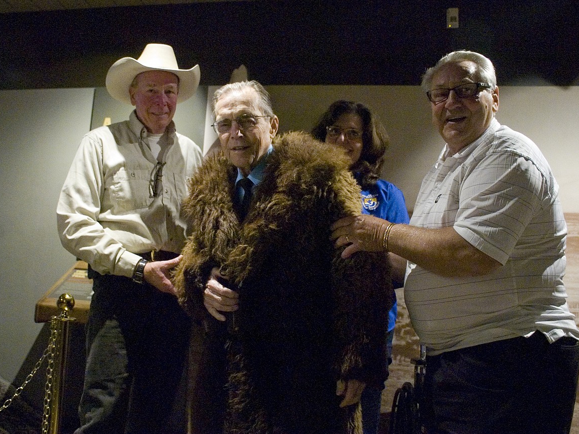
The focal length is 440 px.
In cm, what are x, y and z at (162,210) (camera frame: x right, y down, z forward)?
(-67, -3, 234)

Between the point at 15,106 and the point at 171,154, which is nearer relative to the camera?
the point at 171,154

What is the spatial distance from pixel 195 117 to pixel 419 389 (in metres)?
2.29

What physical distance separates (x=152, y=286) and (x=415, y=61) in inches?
90.2

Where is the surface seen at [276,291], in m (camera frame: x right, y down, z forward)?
(-0.05, 0.29, 1.71)

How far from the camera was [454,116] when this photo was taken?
1.80m

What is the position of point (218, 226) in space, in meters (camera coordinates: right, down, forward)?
(-0.30, 0.04, 1.84)

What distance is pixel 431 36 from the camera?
10.1 feet

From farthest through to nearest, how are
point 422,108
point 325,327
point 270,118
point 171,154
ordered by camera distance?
point 422,108
point 171,154
point 270,118
point 325,327

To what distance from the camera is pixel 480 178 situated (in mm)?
1570

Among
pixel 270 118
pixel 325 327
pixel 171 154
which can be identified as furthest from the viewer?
pixel 171 154

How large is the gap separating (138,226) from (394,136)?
174cm

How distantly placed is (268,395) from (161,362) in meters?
0.81

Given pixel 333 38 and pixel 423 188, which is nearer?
pixel 423 188

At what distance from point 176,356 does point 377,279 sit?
124cm

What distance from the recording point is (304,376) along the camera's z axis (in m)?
1.65

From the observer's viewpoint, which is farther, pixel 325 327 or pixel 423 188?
pixel 423 188

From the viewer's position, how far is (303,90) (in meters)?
3.10

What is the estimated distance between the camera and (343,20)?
3.19m

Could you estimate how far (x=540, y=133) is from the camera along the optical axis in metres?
2.85

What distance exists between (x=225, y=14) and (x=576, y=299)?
10.1 ft

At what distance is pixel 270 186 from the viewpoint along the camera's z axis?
5.90 ft

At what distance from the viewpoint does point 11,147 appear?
11.0 ft
